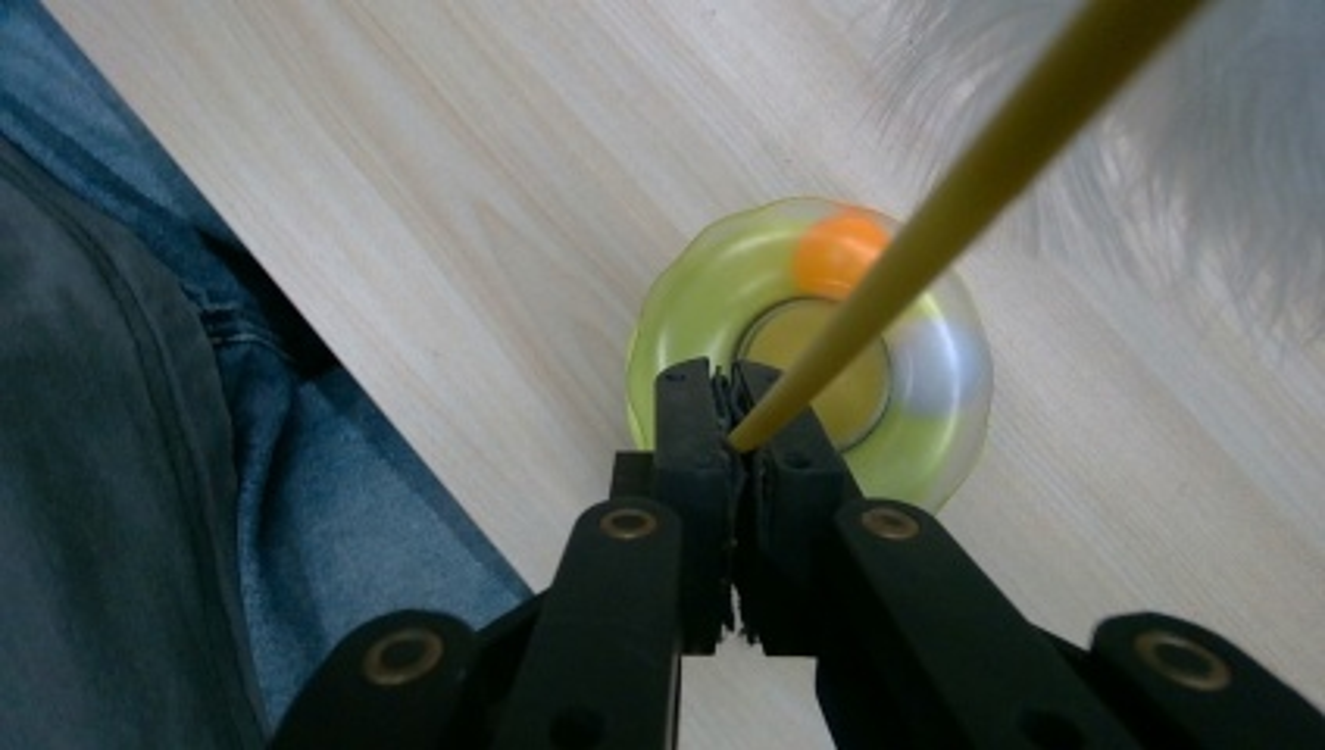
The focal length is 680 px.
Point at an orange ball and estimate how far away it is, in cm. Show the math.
Position in the image: (845, 248)
Edges: (809, 291), (862, 214)
Size in pixels = √((862 − 809)² + (291 − 214)²) = 93 px
Real size ≈ 2.4 cm
Depth = focal length × real size ÷ size in pixels = 680 × 2.4 ÷ 93 = 17.5 cm
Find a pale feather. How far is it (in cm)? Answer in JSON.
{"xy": [1235, 173], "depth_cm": 21.1}
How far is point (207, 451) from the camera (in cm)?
22.8
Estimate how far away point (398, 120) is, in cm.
21.7
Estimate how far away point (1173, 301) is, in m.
0.21
